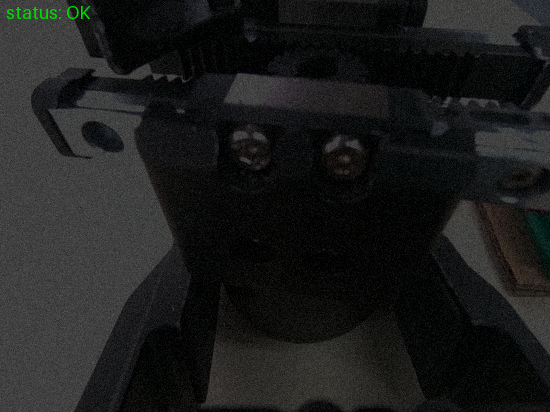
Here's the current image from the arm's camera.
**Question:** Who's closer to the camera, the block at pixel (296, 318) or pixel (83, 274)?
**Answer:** the block at pixel (296, 318)

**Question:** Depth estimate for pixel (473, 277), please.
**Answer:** about 63 mm

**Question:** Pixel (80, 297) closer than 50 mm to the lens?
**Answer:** no

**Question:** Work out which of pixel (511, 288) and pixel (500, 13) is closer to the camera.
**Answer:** pixel (511, 288)

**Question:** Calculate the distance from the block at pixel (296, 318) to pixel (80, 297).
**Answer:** about 63 mm

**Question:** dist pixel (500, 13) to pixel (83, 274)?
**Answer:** about 292 mm

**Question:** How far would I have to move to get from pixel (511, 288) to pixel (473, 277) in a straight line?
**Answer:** about 46 mm

